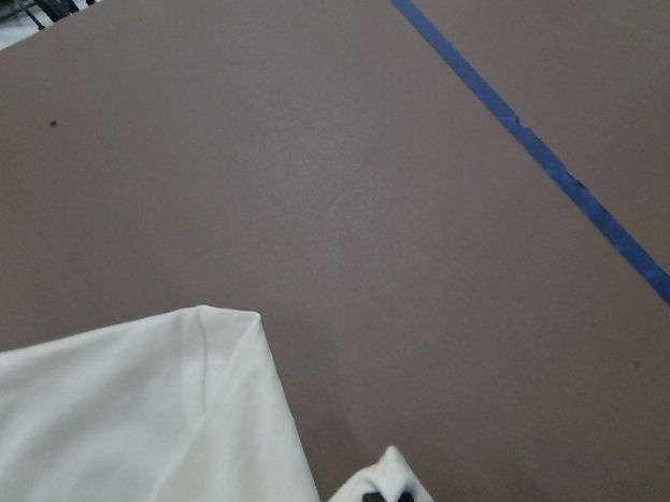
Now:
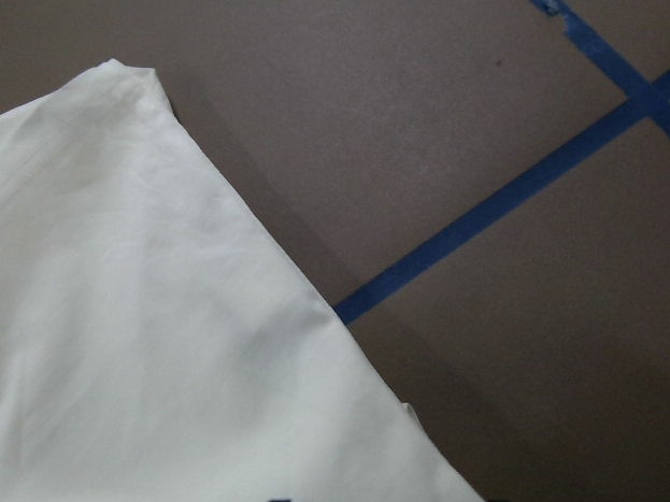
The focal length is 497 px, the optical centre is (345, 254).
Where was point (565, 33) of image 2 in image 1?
out of view
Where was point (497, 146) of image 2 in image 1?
[655, 470]
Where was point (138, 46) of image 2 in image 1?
[229, 275]
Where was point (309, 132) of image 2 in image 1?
[436, 418]
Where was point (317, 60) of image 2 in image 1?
[443, 330]
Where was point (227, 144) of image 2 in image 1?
[337, 417]
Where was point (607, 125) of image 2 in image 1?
out of view
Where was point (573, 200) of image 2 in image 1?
out of view
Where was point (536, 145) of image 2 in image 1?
out of view
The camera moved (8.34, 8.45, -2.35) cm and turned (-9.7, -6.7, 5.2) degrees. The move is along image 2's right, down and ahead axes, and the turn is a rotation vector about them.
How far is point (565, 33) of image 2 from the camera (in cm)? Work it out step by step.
Same point in image 1: out of view, so can't triangulate
Estimated depth ≈ 21.3 cm
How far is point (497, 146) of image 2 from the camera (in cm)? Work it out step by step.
Same point in image 1: (655, 470)
Lens distortion: small
Corrected for the turn = (655, 470) rotated by (9.7, 6.7, -5.2) degrees = (738, 358)
Parallax in x = 738 − 497 = 241 px
Pixels from centre = 738 − 345 = 393 px
Depth = (focal length × move right − pixels from centre × move ahead) / parallax = (497 × 8.34 − 393 × (-2.35)) / 241 = (4144.98 − (-923.55)) / 241 = 5068.53 / 241 = 21.0 cm
